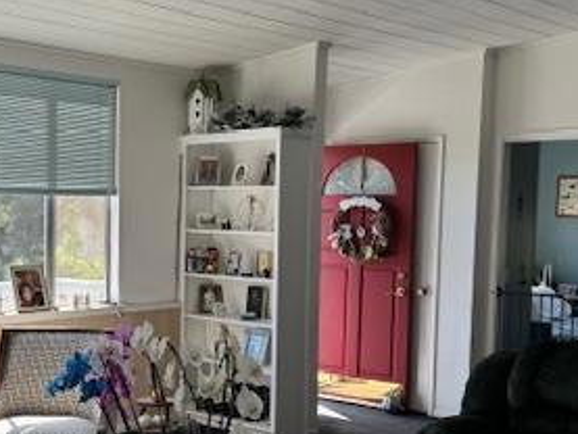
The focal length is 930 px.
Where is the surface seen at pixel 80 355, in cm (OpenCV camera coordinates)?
(-63, 42, 275)

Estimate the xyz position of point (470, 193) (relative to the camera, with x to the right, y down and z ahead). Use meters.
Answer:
(1.24, -0.16, 6.75)

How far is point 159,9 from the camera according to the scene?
16.3 feet

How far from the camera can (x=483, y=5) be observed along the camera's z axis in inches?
218

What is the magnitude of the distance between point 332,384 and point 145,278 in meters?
1.94

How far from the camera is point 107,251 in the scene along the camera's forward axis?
6.04 m

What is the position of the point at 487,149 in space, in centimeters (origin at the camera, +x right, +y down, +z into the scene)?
(135, -46, 677)

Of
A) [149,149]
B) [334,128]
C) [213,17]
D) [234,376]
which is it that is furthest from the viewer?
[334,128]

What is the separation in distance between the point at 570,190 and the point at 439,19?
4103mm

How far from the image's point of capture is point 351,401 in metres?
7.14

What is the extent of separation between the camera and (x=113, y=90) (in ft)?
19.7

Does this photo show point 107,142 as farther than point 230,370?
Yes

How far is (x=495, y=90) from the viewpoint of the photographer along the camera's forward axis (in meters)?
6.80

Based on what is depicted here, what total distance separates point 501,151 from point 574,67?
28.1 inches

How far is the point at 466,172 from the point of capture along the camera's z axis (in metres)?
6.77

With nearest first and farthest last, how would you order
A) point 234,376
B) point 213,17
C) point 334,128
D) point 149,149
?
point 234,376 < point 213,17 < point 149,149 < point 334,128

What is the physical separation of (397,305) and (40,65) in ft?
10.6

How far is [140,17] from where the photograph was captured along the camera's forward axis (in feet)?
16.6

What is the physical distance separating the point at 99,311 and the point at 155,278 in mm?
603

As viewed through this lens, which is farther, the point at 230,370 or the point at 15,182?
the point at 15,182

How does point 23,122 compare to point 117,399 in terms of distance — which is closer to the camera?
point 117,399

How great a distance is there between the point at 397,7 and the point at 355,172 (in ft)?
7.00

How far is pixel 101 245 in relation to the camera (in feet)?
19.7
